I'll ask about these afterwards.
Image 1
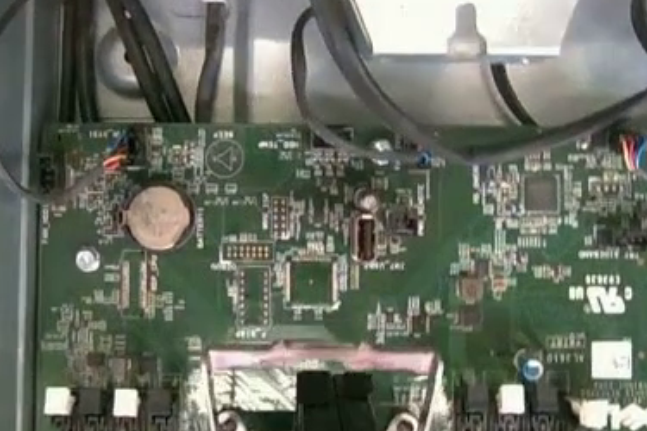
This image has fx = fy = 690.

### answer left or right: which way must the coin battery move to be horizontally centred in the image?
right

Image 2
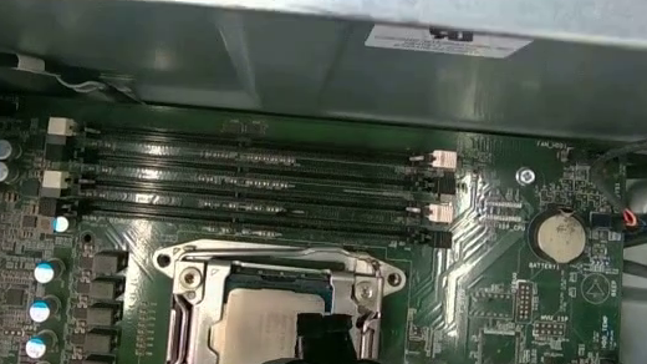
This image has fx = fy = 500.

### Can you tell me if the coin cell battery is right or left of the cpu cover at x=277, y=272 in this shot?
right

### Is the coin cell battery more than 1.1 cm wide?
Yes.

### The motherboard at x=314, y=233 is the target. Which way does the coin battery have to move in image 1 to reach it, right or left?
right

